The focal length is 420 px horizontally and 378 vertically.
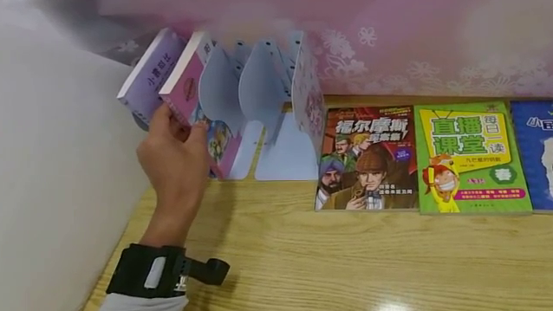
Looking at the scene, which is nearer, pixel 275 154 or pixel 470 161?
pixel 470 161

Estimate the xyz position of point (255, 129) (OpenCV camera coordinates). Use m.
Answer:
(-0.033, -0.047, 0.707)

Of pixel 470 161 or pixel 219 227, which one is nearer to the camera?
pixel 470 161

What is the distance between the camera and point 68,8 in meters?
0.52

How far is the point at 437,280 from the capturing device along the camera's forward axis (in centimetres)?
50.3

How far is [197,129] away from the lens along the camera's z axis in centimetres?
54.8

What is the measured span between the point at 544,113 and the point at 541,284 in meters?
0.28

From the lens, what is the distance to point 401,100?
66.9 centimetres

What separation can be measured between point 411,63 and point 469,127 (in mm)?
152

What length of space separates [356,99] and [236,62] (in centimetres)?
20.9

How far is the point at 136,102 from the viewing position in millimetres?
550

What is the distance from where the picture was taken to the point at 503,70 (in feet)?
1.75

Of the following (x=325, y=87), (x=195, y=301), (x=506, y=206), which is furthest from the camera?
(x=325, y=87)

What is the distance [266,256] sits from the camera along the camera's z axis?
58.4 cm

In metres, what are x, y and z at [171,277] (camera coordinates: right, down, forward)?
(-0.104, 0.137, 0.487)

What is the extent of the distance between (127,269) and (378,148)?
361mm

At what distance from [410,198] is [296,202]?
0.16 metres

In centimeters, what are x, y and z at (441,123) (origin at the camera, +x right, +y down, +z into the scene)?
(25.8, -5.3, 62.4)

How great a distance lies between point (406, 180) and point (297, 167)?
0.17 metres

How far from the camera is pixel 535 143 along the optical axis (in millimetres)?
557

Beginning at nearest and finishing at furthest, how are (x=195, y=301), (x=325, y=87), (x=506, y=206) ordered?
(x=506, y=206) < (x=195, y=301) < (x=325, y=87)

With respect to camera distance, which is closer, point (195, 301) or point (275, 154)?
point (195, 301)

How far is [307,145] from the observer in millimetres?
657
